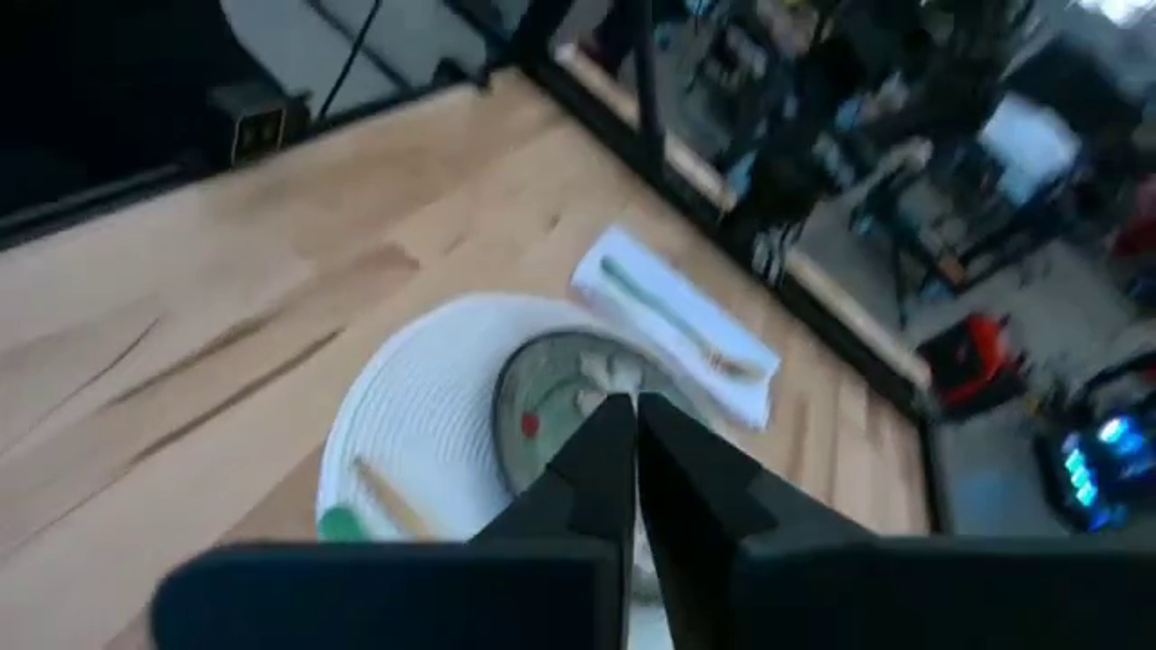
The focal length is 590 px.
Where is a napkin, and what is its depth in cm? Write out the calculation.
Pixel: (741, 394)
Opposite edges: (587, 252), (769, 398)
Span in pixels = √((769 - 587)² + (398 - 252)²) = 233 px
True span ≈ 24.5 cm
Depth = focal length · true span / span in pixels = 590 · 24.5 / 233 = 62.0 cm
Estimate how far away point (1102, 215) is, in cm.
362.6
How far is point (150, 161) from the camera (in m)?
0.38
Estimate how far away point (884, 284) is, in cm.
344.6
